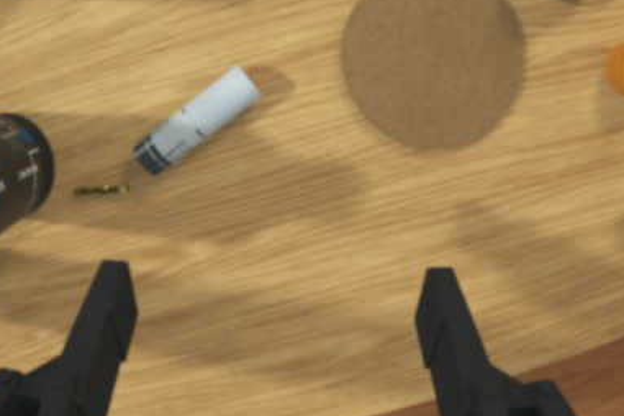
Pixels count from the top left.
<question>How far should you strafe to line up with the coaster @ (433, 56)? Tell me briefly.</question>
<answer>Maybe 7.4 centimeters to the right.</answer>
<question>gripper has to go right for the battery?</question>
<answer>no</answer>
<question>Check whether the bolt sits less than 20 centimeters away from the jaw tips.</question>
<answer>yes</answer>
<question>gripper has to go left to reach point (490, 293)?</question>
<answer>no</answer>
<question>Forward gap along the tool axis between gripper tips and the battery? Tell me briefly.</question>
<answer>Approx. 11.0 centimeters.</answer>
